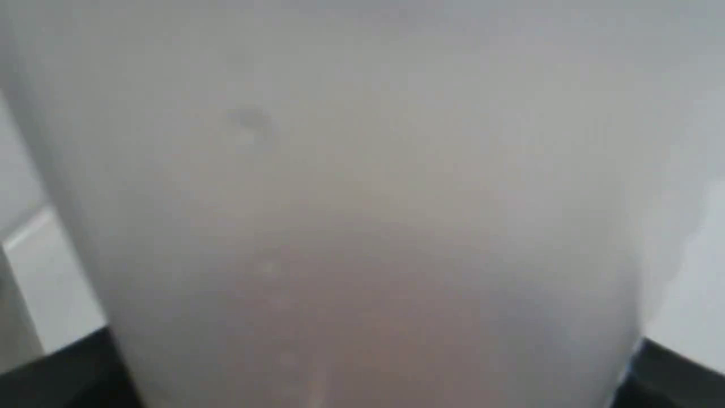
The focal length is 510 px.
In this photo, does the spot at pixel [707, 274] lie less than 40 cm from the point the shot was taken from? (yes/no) Yes.
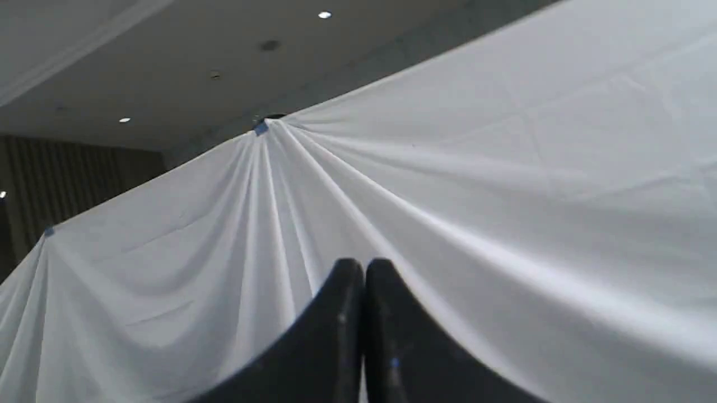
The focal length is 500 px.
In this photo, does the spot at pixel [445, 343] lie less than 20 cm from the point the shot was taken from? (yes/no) Yes.
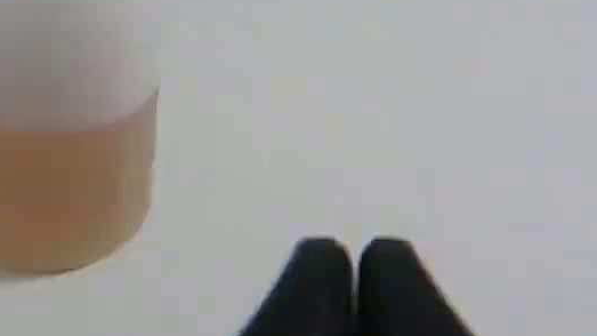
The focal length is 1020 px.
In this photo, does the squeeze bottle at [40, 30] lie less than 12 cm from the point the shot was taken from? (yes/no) No.
